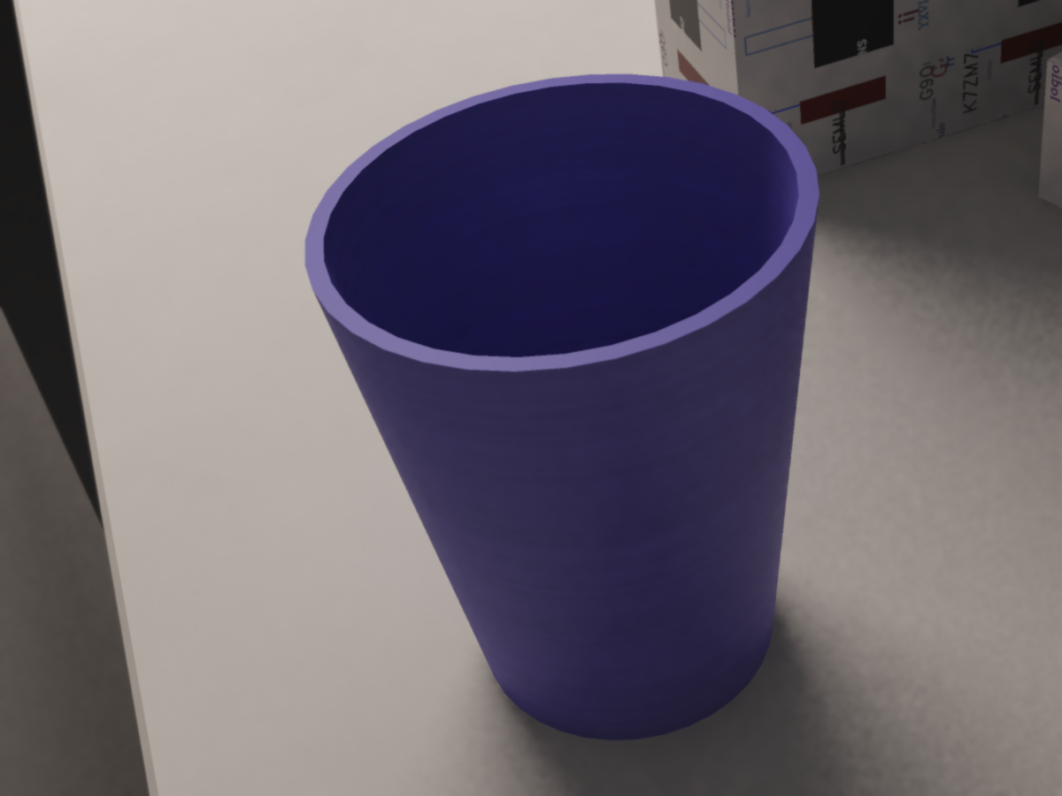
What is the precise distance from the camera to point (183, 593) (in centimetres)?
33.4

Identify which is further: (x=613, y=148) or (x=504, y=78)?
(x=504, y=78)

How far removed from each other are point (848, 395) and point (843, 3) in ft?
0.34

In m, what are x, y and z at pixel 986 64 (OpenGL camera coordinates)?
(0.117, 0.086, -0.409)

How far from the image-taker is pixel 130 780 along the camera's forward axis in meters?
0.75

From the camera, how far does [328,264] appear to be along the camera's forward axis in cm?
24.7

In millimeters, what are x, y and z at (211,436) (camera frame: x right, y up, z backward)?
(-75, -9, -372)

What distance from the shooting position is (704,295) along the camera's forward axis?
287 millimetres

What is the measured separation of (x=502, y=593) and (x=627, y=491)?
0.121ft

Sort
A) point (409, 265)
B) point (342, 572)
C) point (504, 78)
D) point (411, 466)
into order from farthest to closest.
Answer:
point (504, 78), point (342, 572), point (409, 265), point (411, 466)

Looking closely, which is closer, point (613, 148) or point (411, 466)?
point (411, 466)

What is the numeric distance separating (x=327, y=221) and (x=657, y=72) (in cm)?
23.8

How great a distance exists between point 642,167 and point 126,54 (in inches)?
12.05

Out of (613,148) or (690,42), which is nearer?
(613,148)

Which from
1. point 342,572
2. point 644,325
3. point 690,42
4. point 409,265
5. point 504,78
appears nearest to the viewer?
point 409,265

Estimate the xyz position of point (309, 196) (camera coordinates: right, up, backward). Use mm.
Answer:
(-62, 57, -446)

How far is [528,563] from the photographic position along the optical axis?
0.824ft

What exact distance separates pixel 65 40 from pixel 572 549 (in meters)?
0.38

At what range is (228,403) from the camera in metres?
0.38

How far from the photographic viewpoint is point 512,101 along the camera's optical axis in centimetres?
27.5

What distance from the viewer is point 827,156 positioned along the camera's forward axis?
1.350ft

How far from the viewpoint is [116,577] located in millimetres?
342

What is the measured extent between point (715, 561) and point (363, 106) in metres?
0.26
